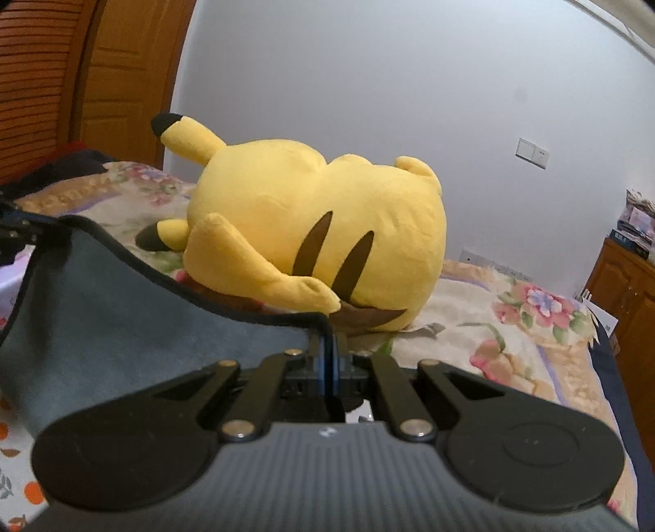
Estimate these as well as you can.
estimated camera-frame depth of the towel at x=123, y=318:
170 mm
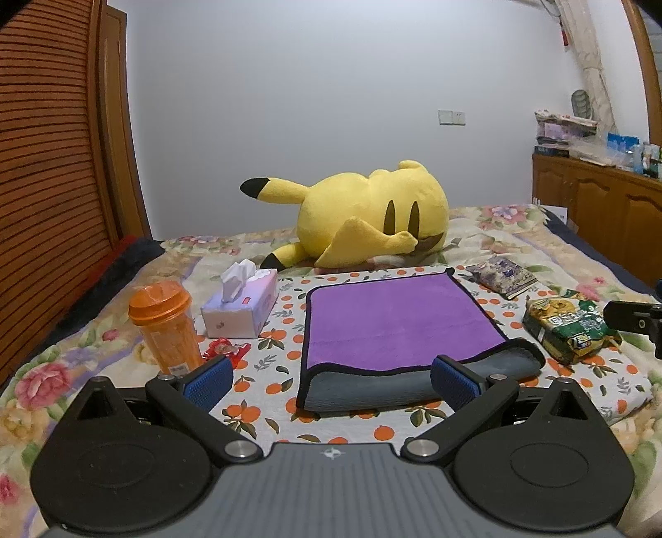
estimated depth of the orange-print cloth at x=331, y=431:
305 mm
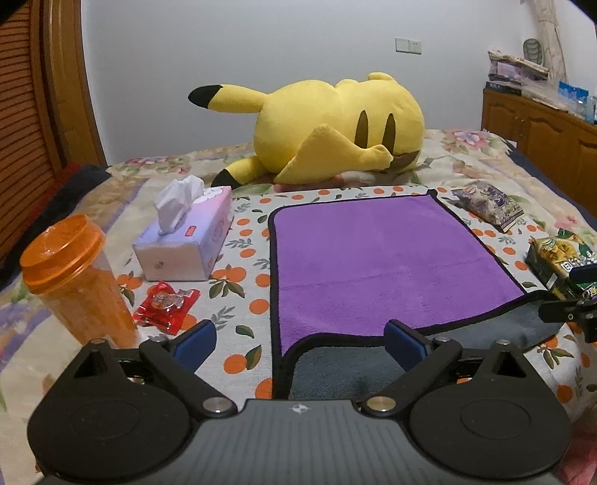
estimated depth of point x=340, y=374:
189 mm
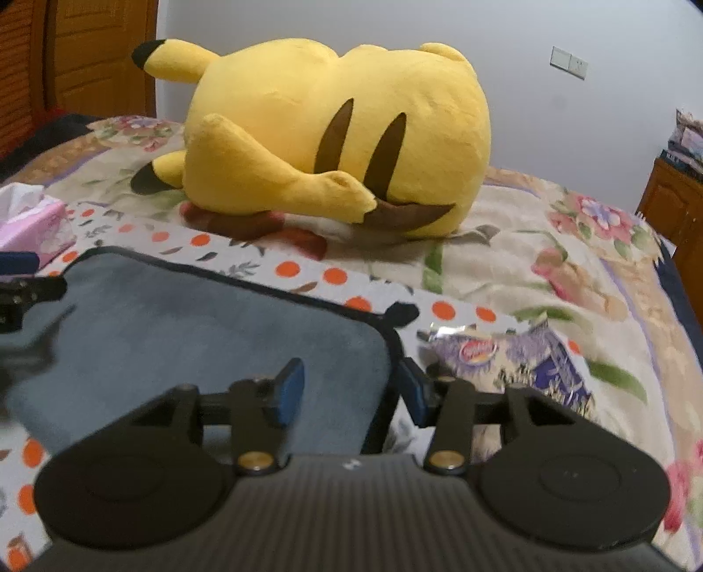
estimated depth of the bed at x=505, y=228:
450 mm
